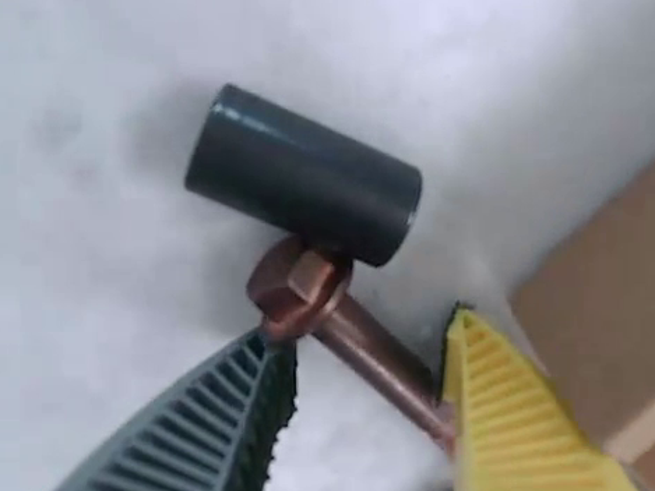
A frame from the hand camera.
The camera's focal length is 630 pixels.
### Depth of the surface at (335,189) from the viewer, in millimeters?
I'd say 98 millimeters.

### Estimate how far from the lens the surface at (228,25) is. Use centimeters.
Its depth is about 10.2 centimeters.

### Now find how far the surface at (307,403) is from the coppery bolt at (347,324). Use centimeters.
Approximately 2.3 centimeters.

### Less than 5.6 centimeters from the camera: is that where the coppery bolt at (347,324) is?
No

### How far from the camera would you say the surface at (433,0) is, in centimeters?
The surface at (433,0) sits about 10.1 centimeters away.

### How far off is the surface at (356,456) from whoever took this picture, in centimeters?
About 13.5 centimeters from the camera.

